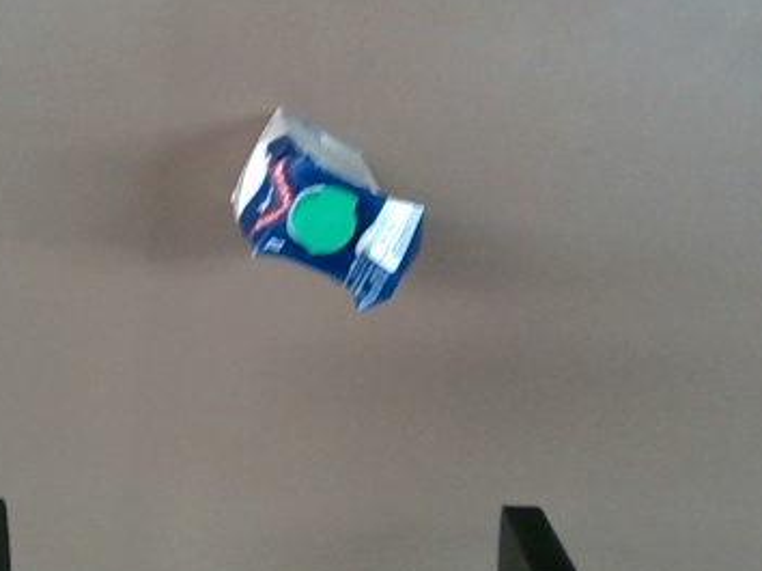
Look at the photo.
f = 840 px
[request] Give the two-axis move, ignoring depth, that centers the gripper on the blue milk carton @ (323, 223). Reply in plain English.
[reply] 0.02 m right and 0.03 m up to line up with the blue milk carton @ (323, 223).
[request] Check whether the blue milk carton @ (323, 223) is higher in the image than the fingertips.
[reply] Yes.
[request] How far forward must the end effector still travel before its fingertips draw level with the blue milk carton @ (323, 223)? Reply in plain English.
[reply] About 0.27 m along the axis.
